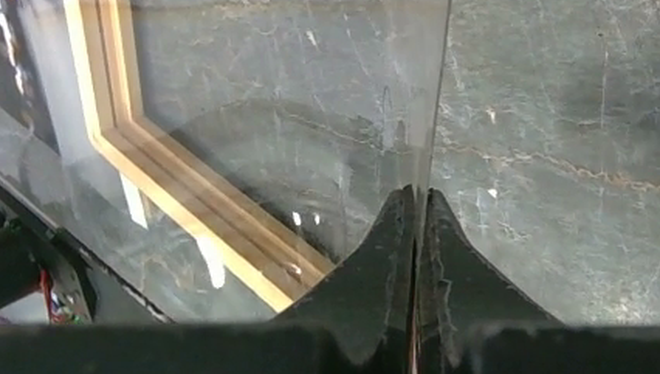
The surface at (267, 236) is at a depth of 288 mm.
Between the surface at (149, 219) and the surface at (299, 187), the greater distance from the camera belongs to the surface at (149, 219).
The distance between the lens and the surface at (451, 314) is 80 mm.
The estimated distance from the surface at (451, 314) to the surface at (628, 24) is 89 mm.
